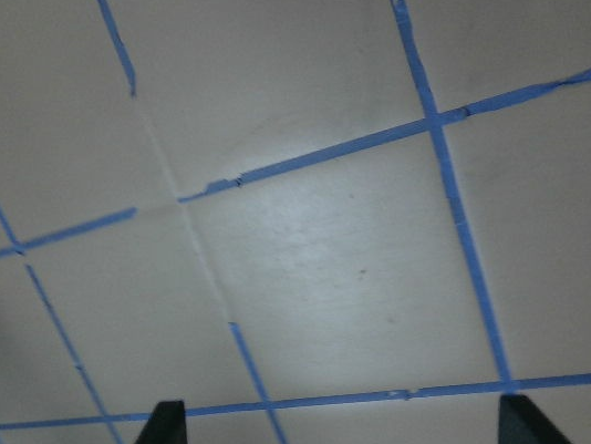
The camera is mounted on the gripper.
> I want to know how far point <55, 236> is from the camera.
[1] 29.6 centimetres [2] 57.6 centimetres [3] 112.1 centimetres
[2] 57.6 centimetres
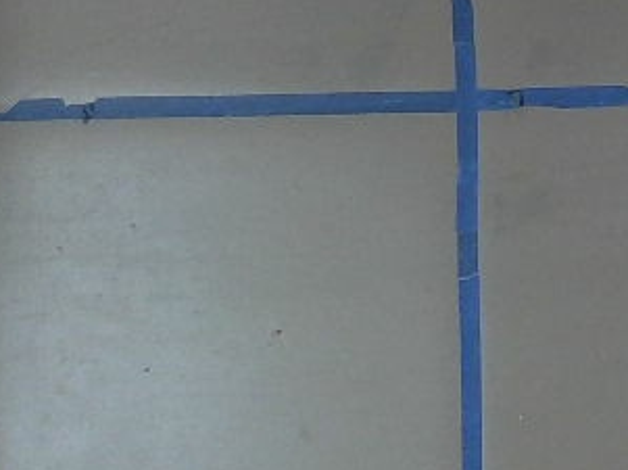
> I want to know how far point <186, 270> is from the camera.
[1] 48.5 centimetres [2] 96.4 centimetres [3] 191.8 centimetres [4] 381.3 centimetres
[1] 48.5 centimetres
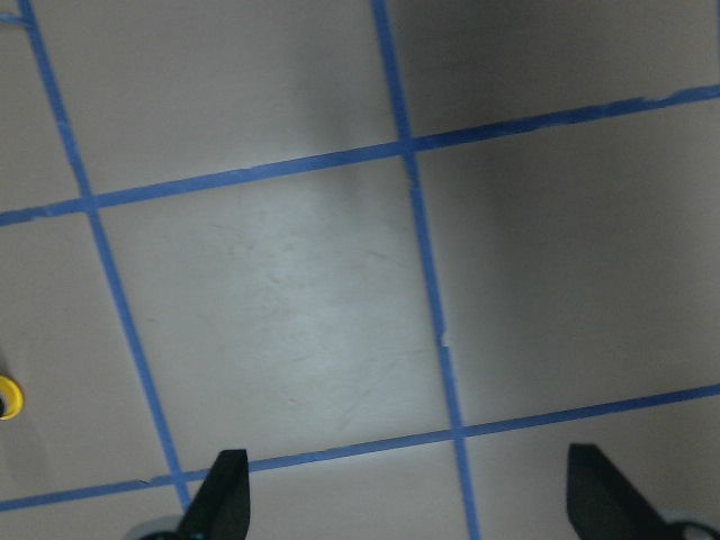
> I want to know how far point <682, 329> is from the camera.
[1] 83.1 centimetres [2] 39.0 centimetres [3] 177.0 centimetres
[2] 39.0 centimetres
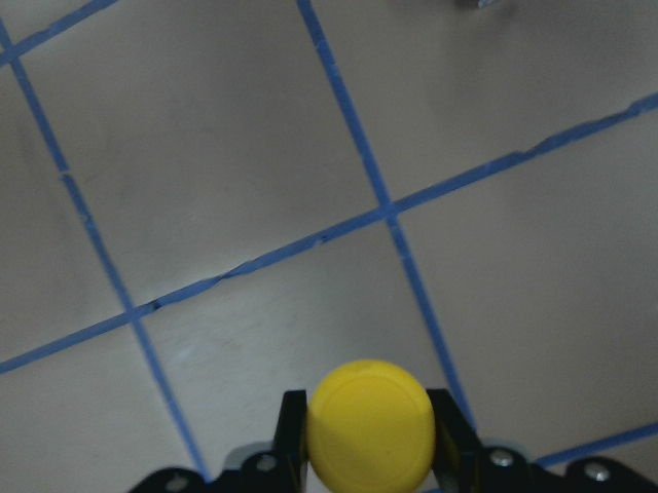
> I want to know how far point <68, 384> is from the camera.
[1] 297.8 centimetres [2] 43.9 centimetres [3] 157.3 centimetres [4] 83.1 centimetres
[2] 43.9 centimetres
